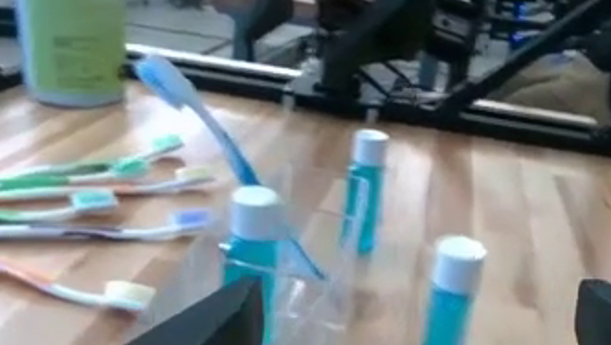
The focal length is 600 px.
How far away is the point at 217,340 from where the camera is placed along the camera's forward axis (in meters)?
0.082

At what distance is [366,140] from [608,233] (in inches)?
13.04

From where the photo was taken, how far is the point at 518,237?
23.58 inches

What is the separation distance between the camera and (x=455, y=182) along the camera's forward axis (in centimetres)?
70.4

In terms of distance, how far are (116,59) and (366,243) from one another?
418mm

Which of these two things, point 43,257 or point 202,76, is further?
point 202,76

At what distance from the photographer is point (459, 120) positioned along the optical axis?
830 mm

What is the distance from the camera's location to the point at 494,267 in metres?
0.544

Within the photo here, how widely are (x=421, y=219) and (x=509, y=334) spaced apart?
0.591ft

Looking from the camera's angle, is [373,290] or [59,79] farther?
[59,79]

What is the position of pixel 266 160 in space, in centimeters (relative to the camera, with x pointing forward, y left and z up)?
(68.7, 4.2, 1.2)

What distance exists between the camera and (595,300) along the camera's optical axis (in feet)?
0.306

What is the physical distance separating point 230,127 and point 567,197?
43.0 cm

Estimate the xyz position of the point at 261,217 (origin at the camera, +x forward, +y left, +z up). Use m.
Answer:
(0.339, 0.024, -0.026)

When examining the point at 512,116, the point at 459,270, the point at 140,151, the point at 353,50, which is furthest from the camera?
the point at 512,116

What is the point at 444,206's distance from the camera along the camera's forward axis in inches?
25.44

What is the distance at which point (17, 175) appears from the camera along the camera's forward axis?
1.932 ft

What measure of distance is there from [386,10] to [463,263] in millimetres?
181

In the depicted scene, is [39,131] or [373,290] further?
[39,131]

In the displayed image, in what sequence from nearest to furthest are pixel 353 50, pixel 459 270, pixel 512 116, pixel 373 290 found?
pixel 459 270 < pixel 353 50 < pixel 373 290 < pixel 512 116

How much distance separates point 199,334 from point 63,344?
0.378 meters

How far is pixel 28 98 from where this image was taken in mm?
785

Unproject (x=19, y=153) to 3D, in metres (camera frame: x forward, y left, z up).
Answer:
(0.651, 0.297, 0.019)
